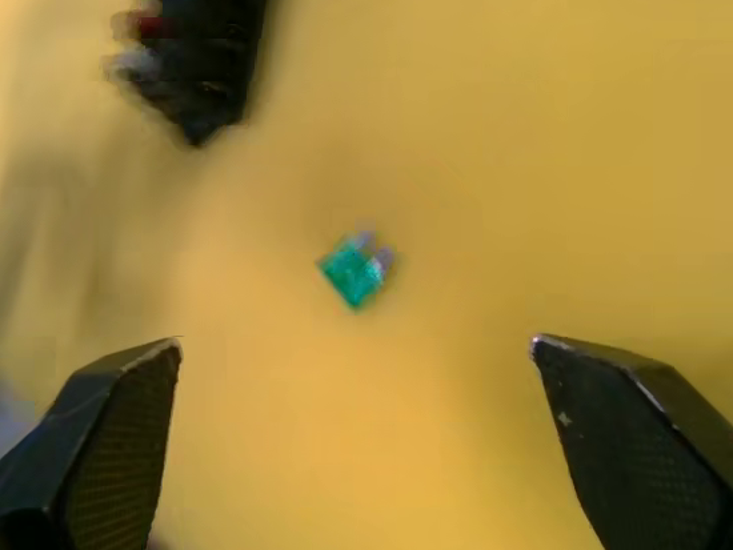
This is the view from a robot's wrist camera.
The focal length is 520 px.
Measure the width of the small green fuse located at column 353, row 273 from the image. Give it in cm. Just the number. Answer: 1.6
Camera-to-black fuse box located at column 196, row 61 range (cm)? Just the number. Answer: 16.8
